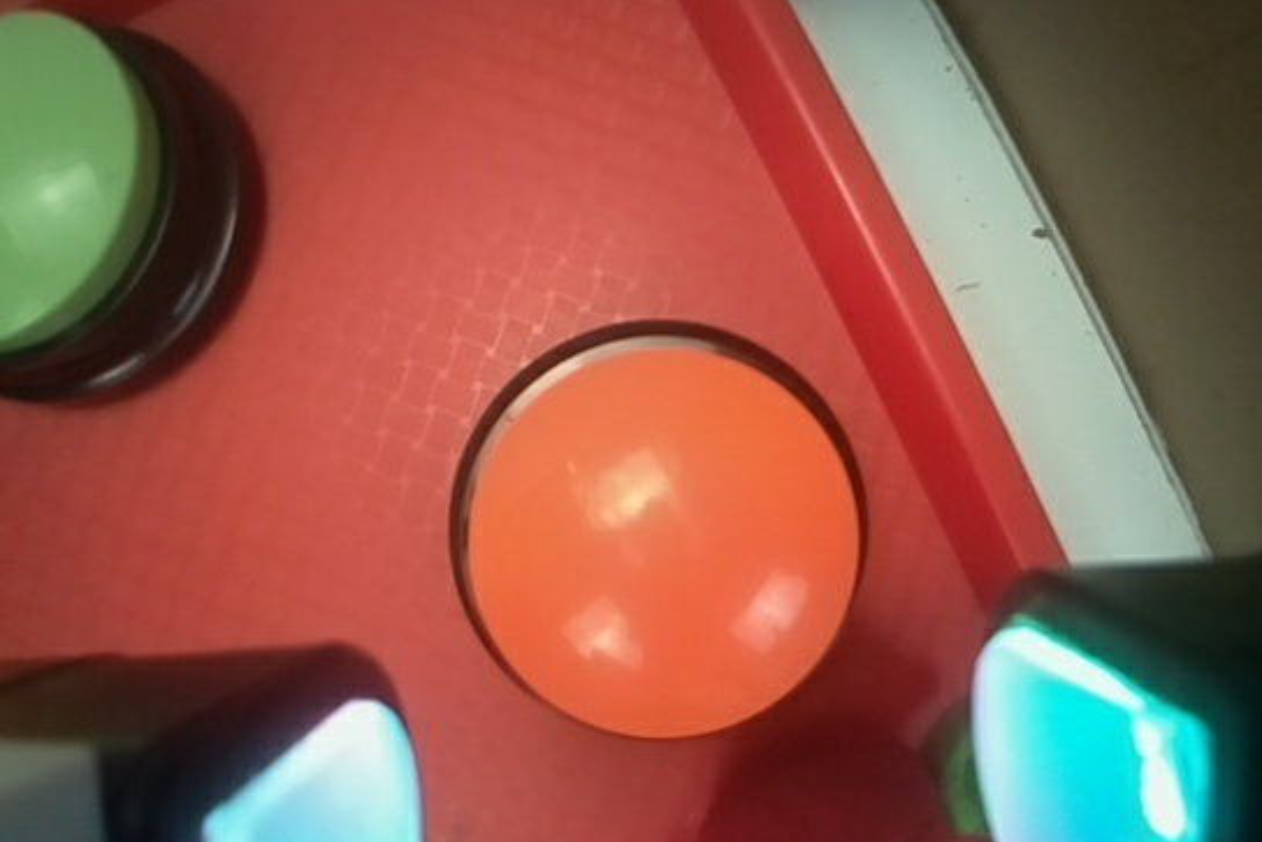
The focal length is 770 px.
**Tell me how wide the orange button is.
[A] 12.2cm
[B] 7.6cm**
B

